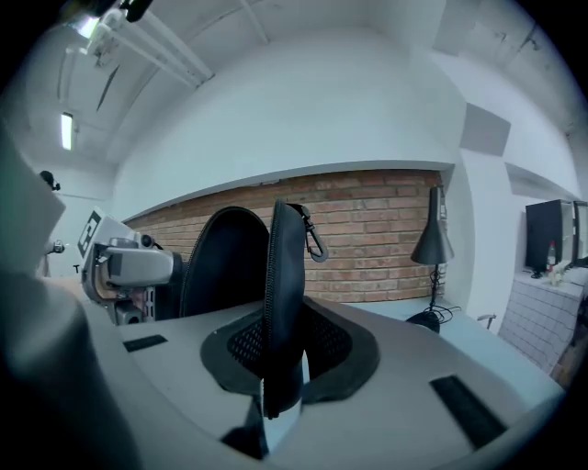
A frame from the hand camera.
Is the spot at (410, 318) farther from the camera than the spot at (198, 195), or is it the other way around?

the spot at (198, 195)

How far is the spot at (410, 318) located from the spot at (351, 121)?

roughly 903 millimetres

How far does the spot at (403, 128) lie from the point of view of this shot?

roughly 470 millimetres

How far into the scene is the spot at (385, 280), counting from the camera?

roughly 602 millimetres

